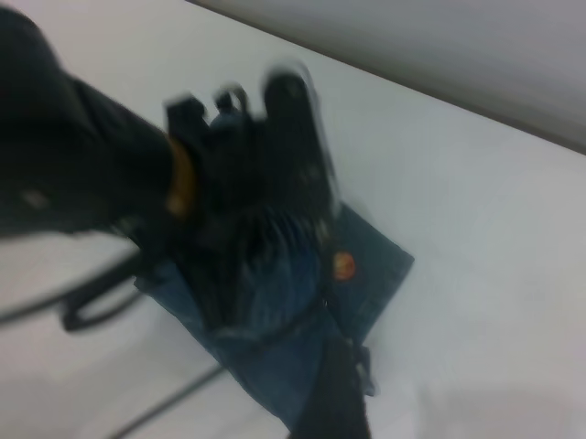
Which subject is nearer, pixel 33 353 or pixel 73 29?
pixel 33 353

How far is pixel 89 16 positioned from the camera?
662 mm

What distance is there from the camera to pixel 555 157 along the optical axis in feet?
1.700

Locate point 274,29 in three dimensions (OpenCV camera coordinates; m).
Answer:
(-0.016, -0.228, 0.654)

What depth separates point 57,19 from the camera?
665 millimetres

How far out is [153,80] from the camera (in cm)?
61.4

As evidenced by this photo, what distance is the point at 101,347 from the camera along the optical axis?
0.506 m

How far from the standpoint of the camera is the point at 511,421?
45.8cm

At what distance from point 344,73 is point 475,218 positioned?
203mm

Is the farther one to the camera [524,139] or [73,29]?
[73,29]

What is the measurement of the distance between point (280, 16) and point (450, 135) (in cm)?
24.1

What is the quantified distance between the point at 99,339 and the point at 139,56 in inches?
12.40

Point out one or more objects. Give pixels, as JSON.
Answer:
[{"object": "pants", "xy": [301, 337]}]

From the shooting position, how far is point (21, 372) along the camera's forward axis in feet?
1.673

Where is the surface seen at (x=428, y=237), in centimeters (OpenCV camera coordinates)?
(13.0, 1.2, 51.5)

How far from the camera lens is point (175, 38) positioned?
0.619 m

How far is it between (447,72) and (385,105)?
8.7 centimetres
